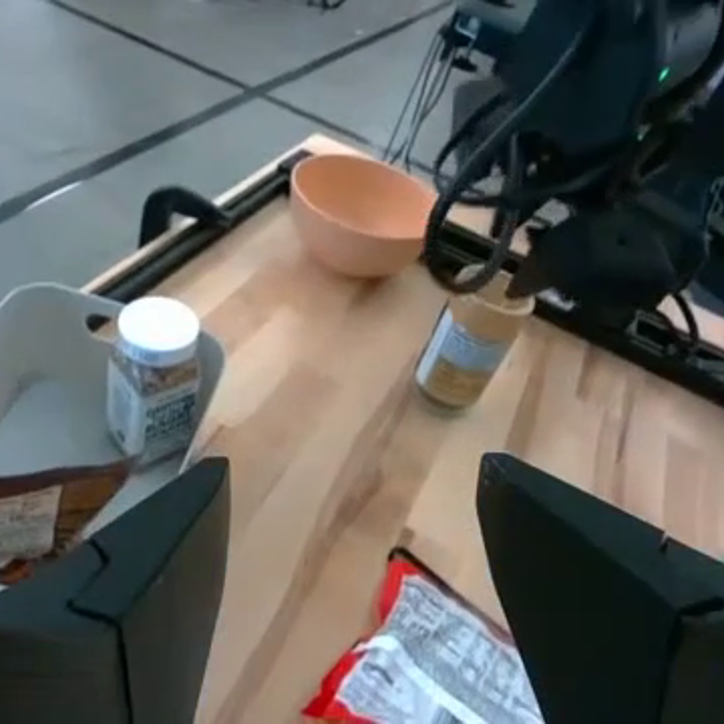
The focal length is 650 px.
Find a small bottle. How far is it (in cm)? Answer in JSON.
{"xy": [155, 373], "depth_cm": 36.0}
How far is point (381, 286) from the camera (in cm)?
63.8
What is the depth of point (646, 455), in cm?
55.1
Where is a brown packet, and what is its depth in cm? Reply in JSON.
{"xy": [21, 515], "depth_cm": 28.0}
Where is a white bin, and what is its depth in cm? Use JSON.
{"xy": [3, 419], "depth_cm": 42.1}
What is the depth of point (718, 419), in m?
0.61
